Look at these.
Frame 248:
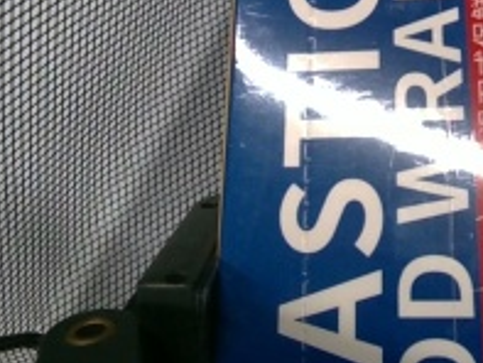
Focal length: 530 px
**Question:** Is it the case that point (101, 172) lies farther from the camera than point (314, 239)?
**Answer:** Yes

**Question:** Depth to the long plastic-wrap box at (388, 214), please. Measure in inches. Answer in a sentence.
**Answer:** I'd say 3.1 inches.

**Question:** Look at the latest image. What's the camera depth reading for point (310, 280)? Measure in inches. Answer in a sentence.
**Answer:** Its depth is about 3.1 inches.

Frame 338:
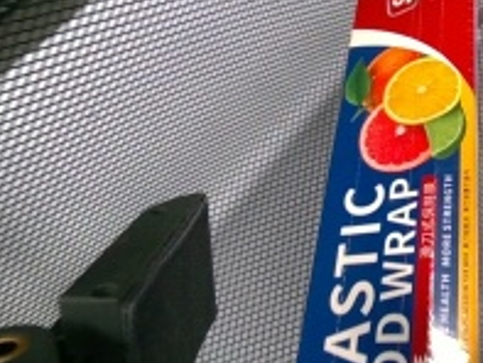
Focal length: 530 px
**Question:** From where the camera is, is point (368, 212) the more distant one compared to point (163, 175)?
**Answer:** No

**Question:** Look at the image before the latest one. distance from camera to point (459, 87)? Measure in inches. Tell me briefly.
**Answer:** About 3.1 inches from the camera.

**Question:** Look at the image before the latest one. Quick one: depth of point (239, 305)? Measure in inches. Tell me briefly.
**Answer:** Depth: 3.2 inches.

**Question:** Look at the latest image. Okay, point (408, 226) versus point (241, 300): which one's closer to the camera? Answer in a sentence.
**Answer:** It's point (408, 226).

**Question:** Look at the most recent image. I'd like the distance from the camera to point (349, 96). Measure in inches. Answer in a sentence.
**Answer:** It's roughly 7.9 inches from the lens.

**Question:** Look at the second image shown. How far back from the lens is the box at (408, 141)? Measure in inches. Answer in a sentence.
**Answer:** It's 6.9 inches away.

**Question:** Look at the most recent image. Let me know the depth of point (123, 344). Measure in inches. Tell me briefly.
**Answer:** 2.7 inches, roughly.

